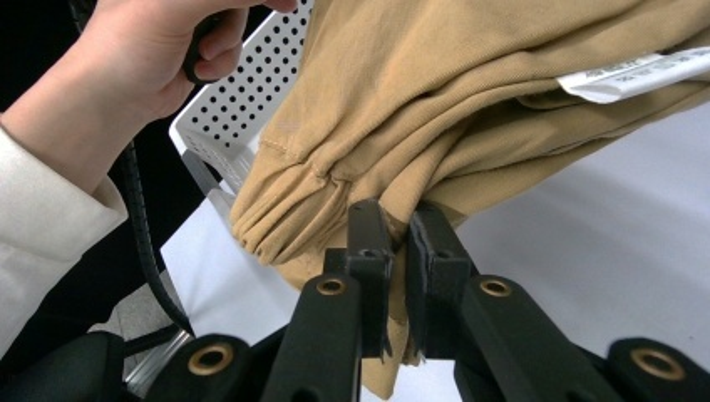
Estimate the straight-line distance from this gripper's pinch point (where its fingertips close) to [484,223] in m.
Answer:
0.173

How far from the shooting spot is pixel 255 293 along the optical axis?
338mm

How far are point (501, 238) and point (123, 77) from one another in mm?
247

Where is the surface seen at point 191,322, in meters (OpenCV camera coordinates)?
(-0.163, 0.122, 0.362)

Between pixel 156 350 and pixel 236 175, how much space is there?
1.205 m

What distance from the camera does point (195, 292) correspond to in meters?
0.380

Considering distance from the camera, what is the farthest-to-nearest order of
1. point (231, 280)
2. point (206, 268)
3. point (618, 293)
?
point (206, 268) → point (231, 280) → point (618, 293)

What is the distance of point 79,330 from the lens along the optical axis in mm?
1257

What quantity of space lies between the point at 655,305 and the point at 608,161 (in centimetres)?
9.4

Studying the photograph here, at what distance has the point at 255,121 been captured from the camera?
43.7cm

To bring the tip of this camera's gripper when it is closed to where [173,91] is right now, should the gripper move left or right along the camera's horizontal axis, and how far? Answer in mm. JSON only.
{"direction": "left", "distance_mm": 114}

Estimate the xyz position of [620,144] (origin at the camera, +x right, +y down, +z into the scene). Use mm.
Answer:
(177, -37, 241)

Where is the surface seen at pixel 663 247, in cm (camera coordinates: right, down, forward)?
(17.6, 2.6, 20.5)

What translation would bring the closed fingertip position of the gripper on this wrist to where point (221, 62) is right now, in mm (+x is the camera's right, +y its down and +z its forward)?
(-86, -86, 98)

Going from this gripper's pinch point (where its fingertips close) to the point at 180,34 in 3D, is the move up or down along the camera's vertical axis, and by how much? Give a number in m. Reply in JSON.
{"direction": "up", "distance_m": 0.087}

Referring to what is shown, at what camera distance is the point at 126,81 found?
18.6cm

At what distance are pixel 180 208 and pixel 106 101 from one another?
991 millimetres

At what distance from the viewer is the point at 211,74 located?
0.693ft

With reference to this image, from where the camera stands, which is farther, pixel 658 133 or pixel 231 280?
pixel 231 280

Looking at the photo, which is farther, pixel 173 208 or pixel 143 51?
pixel 173 208

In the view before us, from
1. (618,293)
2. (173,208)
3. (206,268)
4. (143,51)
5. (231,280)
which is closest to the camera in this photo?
(143,51)

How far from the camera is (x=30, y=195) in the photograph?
19.1cm

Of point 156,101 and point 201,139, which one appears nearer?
point 156,101

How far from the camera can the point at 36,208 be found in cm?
19.5

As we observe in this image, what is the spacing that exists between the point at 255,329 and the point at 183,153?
179 mm

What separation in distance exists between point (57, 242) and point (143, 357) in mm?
1364

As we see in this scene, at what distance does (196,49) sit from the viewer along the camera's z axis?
0.648 ft
